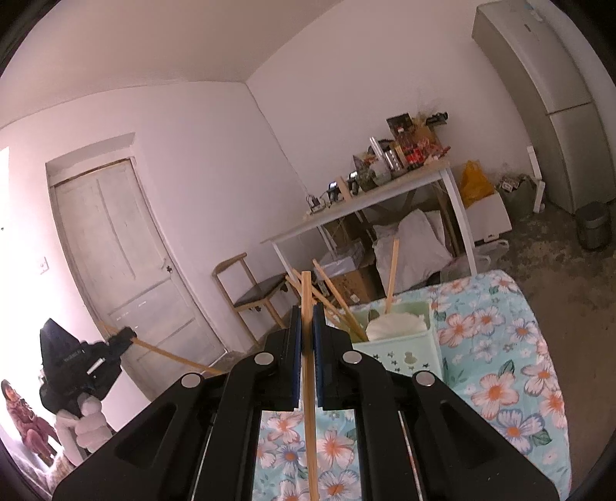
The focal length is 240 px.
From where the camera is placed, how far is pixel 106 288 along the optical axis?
1.303 meters

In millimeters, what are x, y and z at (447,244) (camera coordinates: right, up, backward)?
(1003, 76, -1456)

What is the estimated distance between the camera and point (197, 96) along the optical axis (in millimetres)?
2003

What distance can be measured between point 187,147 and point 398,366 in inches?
91.41

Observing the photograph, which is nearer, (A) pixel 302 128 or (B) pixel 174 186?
(B) pixel 174 186

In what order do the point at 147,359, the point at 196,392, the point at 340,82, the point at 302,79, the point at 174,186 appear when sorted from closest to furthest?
the point at 196,392 < the point at 147,359 < the point at 174,186 < the point at 340,82 < the point at 302,79

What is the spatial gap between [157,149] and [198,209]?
0.707 meters

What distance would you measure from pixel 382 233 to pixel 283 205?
1.245 metres

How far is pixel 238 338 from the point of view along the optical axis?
178.0 cm

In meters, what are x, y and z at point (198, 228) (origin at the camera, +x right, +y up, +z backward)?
(-0.882, 0.218, -1.827)

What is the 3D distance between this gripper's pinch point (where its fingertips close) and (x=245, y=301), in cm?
159.2

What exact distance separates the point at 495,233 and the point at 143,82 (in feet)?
11.273

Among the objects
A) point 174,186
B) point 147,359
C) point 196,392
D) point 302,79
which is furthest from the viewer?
point 302,79

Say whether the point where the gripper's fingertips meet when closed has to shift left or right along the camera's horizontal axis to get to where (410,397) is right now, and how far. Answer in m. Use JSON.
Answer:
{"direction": "right", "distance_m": 0.034}

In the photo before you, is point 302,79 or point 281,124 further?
point 281,124

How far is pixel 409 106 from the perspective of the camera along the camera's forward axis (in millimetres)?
1688

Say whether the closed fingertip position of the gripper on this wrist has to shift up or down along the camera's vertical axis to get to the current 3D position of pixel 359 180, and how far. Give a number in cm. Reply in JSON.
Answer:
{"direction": "up", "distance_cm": 48.8}

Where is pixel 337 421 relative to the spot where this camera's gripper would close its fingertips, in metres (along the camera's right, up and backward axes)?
(0.047, -0.215, -0.162)

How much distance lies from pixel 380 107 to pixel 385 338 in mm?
2278

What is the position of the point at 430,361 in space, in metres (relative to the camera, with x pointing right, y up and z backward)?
(0.147, -0.125, -0.231)

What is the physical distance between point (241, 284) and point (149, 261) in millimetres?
806

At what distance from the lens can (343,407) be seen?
6.8 cm

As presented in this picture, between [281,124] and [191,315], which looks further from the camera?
[281,124]

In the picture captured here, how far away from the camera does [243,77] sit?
2.399 metres

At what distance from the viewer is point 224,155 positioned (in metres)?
2.131

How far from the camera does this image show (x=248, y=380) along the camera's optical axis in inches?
2.68

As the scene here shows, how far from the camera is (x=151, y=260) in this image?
1619 mm
